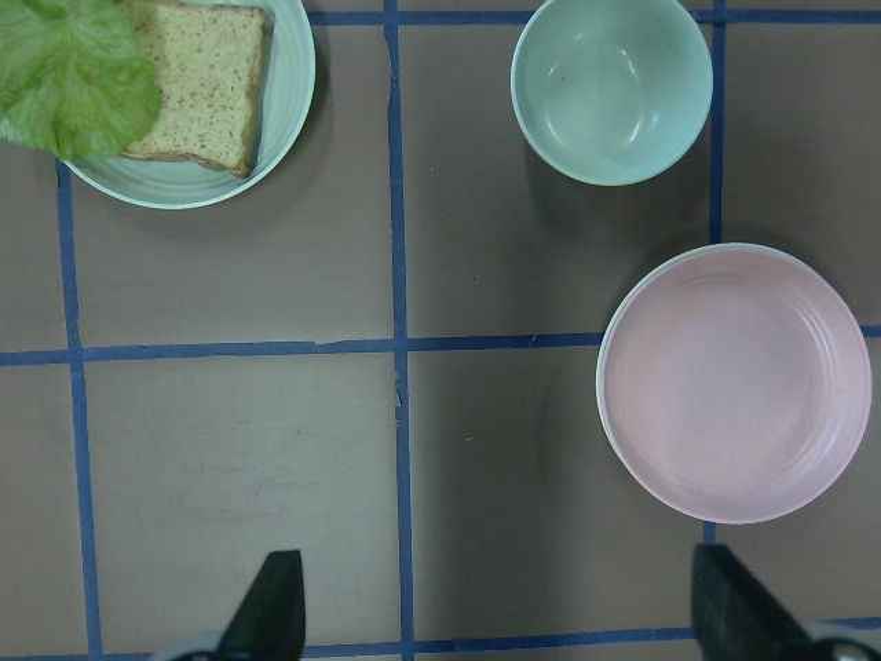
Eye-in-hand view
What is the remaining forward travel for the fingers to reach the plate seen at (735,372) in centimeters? 33.5 cm
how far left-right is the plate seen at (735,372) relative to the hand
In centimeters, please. 21.0 cm right
